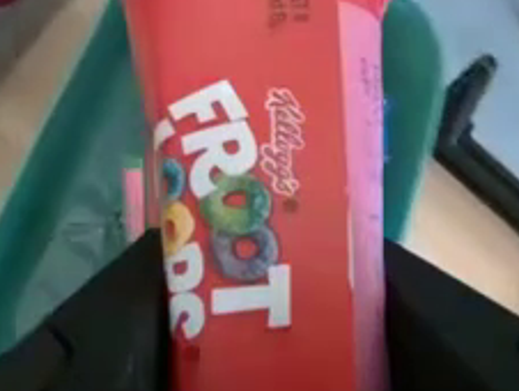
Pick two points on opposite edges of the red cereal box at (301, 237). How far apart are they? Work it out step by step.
Real span ≈ 2.5 cm
Edges: (164, 239), (380, 237)
Span in pixels = √((380 − 164)² + (239 − 237)²) = 216 px
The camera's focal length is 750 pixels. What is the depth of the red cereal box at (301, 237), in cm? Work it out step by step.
Depth = focal length × real span ÷ span in pixels = 750 × 2.5 ÷ 216 = 8.7 cm
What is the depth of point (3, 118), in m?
0.461
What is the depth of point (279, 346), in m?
0.083
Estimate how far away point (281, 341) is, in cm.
8.3
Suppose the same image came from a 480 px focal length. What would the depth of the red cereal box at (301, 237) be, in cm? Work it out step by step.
Depth = focal length × real span ÷ span in pixels = 480 × 2.5 ÷ 216 = 5.6 cm
